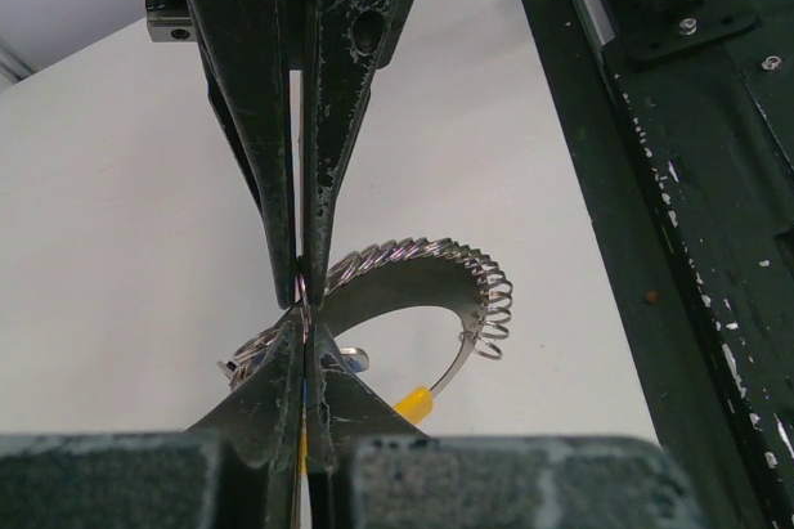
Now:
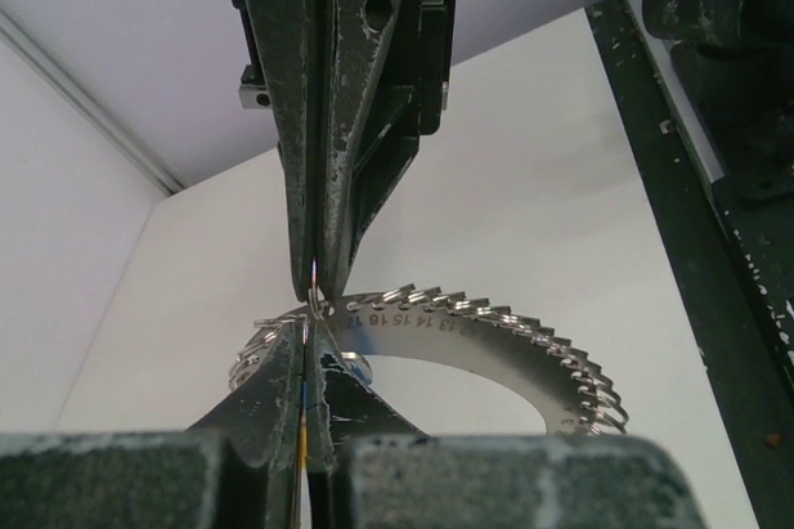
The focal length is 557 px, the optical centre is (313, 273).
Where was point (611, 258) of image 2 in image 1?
[506, 128]
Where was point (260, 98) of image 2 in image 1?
moved
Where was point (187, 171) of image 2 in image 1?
[33, 50]
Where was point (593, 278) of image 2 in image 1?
[488, 150]
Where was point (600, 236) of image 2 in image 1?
[494, 106]
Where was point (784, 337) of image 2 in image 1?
[666, 198]
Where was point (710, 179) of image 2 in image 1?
[601, 41]
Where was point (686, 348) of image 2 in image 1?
[577, 215]
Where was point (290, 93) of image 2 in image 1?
moved
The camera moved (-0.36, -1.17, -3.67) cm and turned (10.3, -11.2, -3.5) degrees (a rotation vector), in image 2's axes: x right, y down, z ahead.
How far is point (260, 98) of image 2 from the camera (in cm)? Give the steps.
In image 1: it moved, so can't triangulate
Depth ~ 21.5 cm
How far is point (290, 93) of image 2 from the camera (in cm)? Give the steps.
In image 1: it moved, so can't triangulate
Depth ~ 15.3 cm
